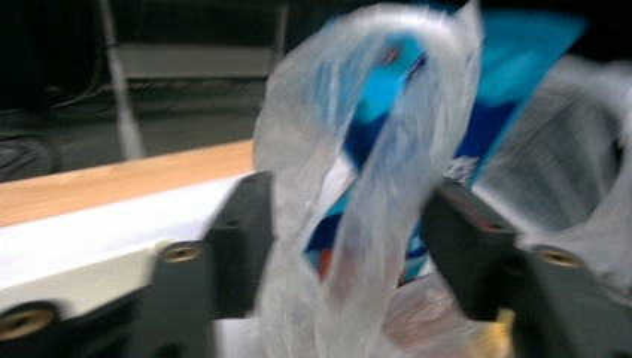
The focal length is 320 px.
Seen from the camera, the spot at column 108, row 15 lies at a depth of 1.24 meters.
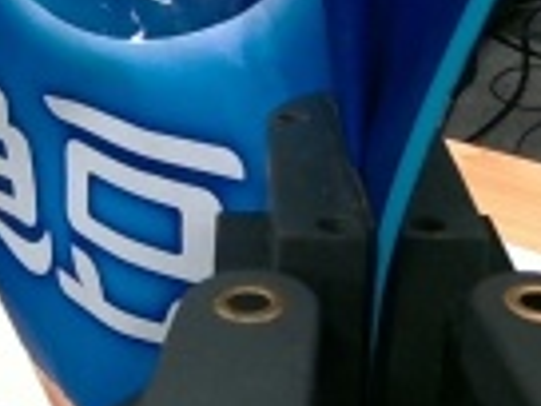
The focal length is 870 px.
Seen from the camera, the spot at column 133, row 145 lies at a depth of 0.14 meters.
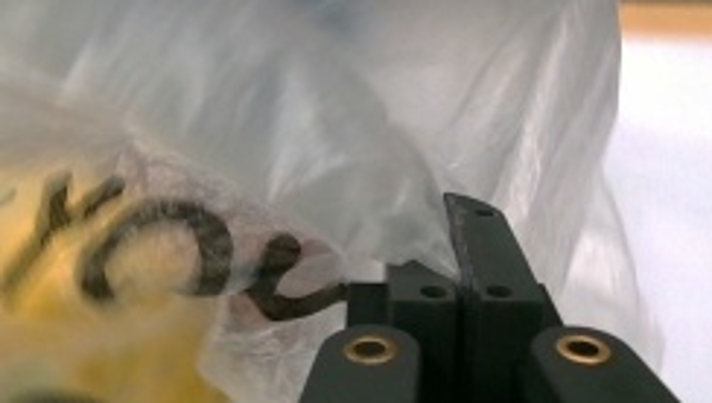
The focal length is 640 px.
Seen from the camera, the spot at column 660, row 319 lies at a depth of 0.23 meters.
